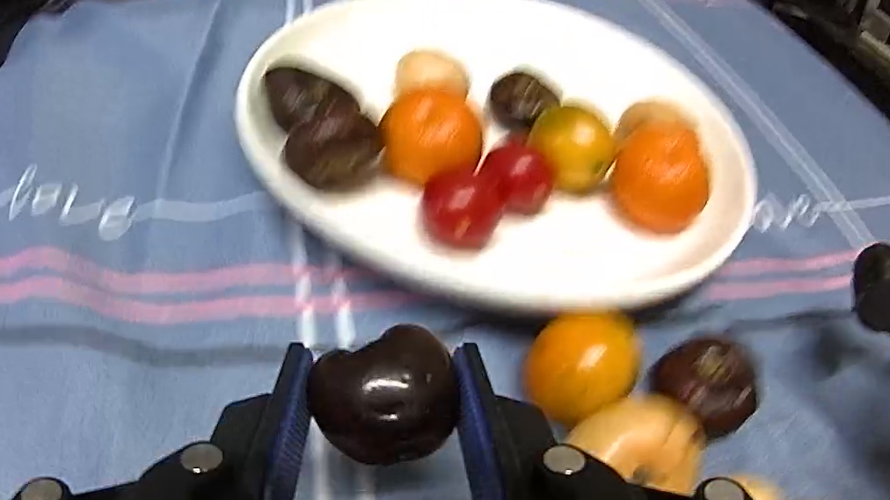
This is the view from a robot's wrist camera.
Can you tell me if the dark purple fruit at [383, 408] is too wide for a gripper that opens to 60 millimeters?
No.
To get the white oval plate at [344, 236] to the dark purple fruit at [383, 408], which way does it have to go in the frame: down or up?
Down.
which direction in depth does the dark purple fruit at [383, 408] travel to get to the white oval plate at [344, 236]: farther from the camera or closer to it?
Farther.
